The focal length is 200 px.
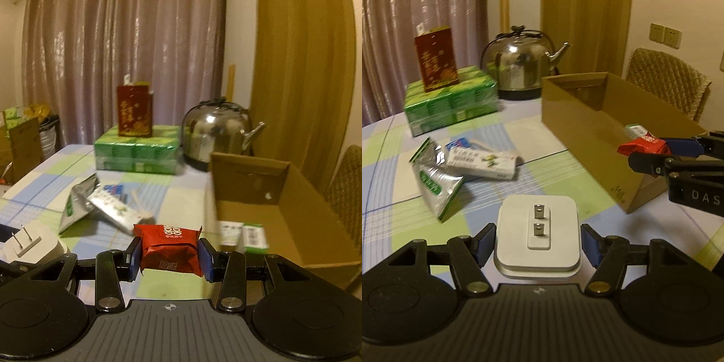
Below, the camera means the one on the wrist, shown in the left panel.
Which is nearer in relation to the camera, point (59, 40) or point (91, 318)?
point (91, 318)

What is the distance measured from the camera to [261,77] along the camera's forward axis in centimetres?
67.2

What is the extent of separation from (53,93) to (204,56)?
1304 millimetres

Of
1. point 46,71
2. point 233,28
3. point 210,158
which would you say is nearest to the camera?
point 210,158

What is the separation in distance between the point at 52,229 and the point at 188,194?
35.5cm

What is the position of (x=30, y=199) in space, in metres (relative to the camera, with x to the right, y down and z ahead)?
(-0.416, 0.046, 0.466)

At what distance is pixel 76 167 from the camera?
0.66m

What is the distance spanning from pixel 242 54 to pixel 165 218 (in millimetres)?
818

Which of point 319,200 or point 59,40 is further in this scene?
point 59,40

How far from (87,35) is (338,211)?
194.9 cm

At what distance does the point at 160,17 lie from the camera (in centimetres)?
121.7

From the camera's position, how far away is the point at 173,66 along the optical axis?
4.587 feet

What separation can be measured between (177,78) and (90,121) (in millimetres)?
775

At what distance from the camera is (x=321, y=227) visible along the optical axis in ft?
1.01

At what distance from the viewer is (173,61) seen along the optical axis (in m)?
1.39

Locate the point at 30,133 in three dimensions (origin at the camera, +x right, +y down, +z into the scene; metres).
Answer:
(-1.031, -0.350, 1.135)

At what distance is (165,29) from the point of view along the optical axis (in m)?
1.27

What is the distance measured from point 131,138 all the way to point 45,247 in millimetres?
523

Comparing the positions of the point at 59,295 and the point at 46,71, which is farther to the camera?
the point at 46,71

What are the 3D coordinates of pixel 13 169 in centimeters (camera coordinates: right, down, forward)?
(-103.0, -8.6, 98.3)

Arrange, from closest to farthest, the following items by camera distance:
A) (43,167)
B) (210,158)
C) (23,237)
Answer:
(23,237) < (210,158) < (43,167)

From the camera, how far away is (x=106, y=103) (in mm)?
1482

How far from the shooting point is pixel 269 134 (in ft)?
2.53
